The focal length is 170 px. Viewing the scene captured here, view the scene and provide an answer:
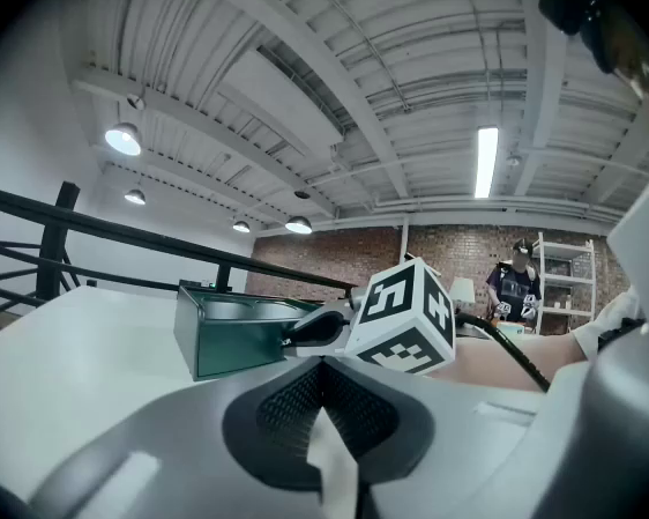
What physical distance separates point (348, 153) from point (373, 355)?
3.00m

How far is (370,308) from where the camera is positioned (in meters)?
0.14

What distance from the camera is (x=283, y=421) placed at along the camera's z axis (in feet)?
0.20

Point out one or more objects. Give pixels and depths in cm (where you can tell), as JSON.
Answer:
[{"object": "box", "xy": [230, 333], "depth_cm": 17.6}, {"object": "person", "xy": [517, 284]}]

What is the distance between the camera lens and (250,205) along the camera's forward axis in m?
4.35

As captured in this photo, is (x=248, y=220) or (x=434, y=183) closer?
(x=434, y=183)

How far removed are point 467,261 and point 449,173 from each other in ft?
4.75

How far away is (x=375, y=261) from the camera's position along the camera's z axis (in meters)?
3.42

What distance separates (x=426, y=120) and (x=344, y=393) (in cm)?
259.6

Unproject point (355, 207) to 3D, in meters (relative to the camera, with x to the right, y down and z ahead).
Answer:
(0.721, -1.234, 4.023)

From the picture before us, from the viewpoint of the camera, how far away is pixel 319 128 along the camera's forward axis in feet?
6.11

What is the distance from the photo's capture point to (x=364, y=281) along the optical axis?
11.258 ft

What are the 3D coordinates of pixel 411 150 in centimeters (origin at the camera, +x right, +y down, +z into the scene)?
(123.5, -156.1, 214.0)

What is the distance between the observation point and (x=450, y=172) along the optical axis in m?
2.25

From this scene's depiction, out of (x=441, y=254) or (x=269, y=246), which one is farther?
(x=269, y=246)

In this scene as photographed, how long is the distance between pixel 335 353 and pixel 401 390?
121 mm

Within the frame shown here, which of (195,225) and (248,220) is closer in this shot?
(195,225)

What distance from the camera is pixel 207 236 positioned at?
458.8cm
